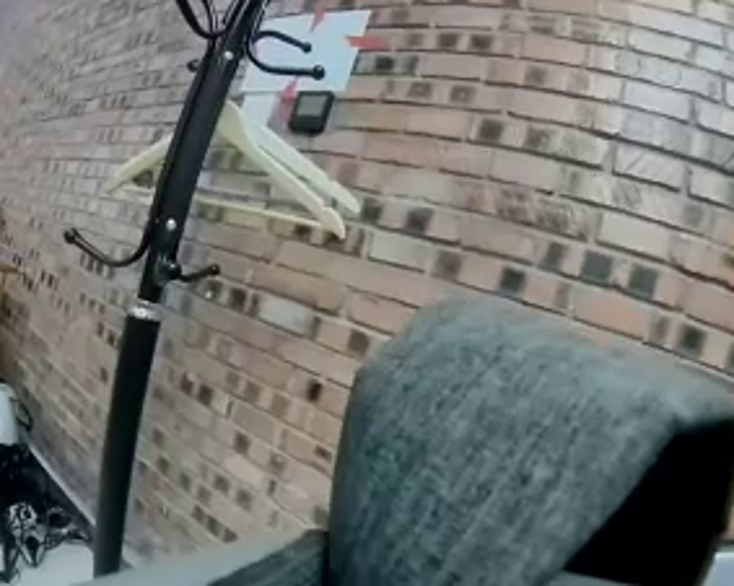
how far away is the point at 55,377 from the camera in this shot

1.139 metres

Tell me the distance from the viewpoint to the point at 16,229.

1.409 metres

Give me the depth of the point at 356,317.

0.718 metres

